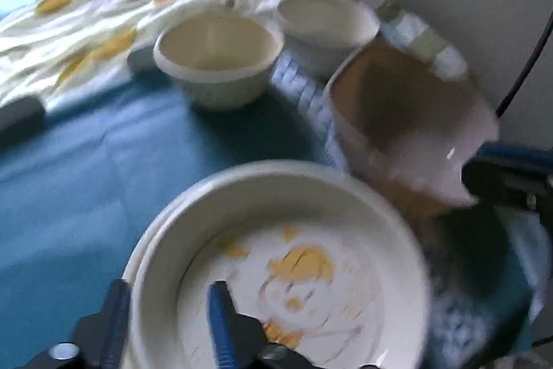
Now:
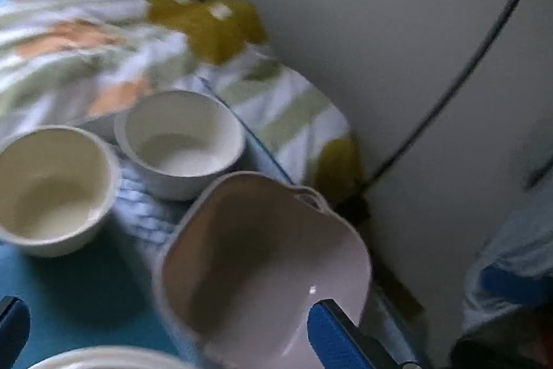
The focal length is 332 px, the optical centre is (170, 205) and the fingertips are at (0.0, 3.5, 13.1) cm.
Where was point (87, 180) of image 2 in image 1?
[251, 52]
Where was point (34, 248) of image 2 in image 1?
[206, 96]
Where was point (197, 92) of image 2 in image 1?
out of view
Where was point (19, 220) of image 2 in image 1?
[194, 67]
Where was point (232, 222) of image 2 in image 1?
[377, 95]
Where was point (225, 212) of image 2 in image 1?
[372, 81]
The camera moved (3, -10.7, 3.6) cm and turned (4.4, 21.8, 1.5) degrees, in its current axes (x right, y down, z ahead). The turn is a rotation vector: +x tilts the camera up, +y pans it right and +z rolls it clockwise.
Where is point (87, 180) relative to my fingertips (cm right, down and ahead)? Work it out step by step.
Same point in image 1: (251, 52)
Lens distortion: too large to triangulate
Depth ≈ 27.8 cm
Right of the camera ≈ -7.1 cm
Down from the camera ≈ -2.1 cm
From the fingertips = (right, down, depth) - fingertips = (-7.1, -2.1, 27.8) - (0.0, 3.5, 13.1) = (-7.1, -5.6, 14.7) cm
Would closing now pinch that exact spot? no
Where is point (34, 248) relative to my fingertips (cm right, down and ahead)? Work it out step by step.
Same point in image 1: (206, 96)
Lens distortion: too large to triangulate
Depth ≈ 21.5 cm
Right of the camera ≈ -9.4 cm
Down from the camera ≈ 3.0 cm
From the fingertips = (right, down, depth) - fingertips = (-9.4, 3.0, 21.5) - (0.0, 3.5, 13.1) = (-9.4, -0.5, 8.4) cm
Would closing now pinch that exact spot? no
